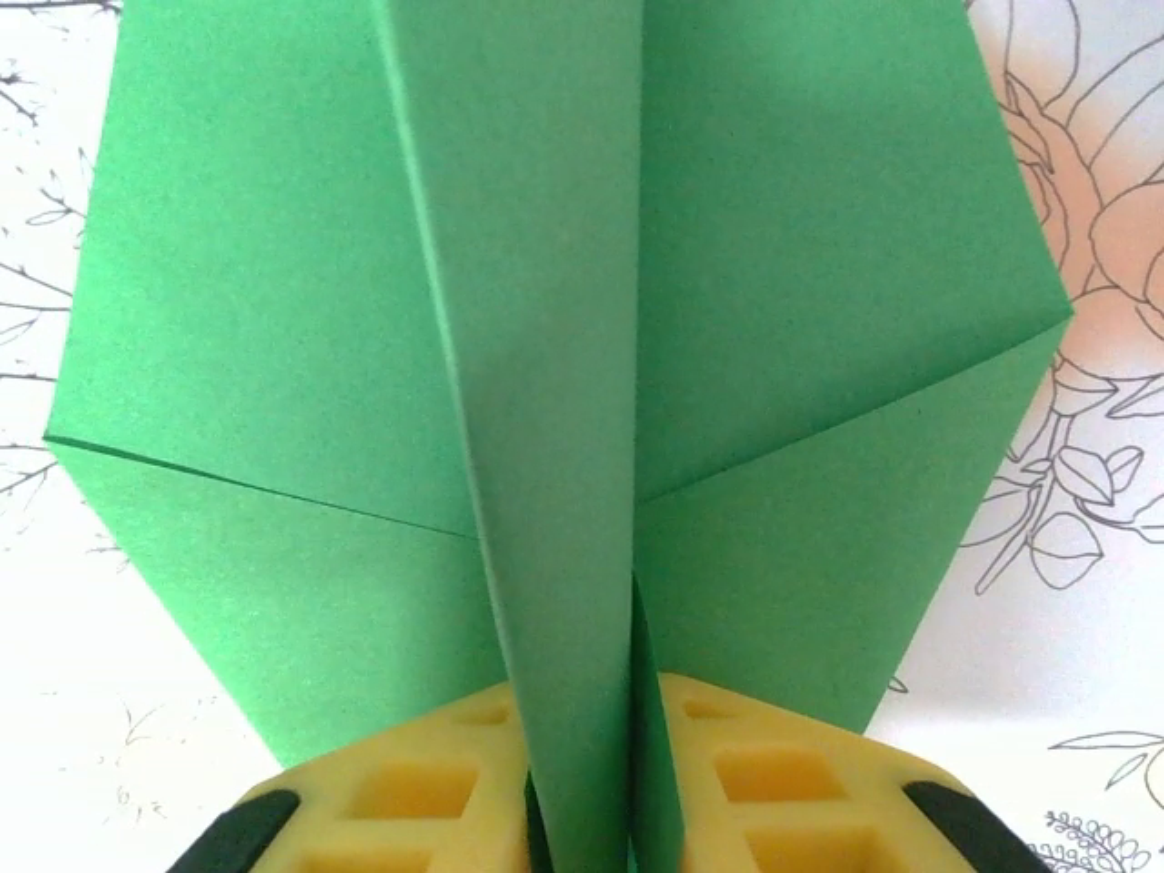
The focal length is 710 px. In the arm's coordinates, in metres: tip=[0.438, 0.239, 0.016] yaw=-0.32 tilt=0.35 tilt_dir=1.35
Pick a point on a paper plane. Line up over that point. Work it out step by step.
Paper plane: at (548, 364)
Where the gripper would land: (596, 706)
Gap right in the image ≈ -0.002 m
Gap up in the image ≈ 0.045 m
Image right, in the arm's axes = (cos(yaw), sin(yaw)) = (cos(-0.32), sin(-0.32)) = (0.949, -0.315)
Image up, in the arm's axes = (-sin(yaw), cos(yaw)) = (0.315, 0.949)
Move = gap right * image right + gap up * image up = -0.002 * (0.949, -0.315) + 0.045 * (0.315, 0.949) = (0.012, 0.043) m
Target = tip + move = (0.438, 0.239) + (0.012, 0.043) = (0.450, 0.282) m
Length of the move = sqrt(0.012^2 + 0.043^2) = 0.045 m
Lined up before the move (within 0.02 m)? 0.045 >= 0.02, so no
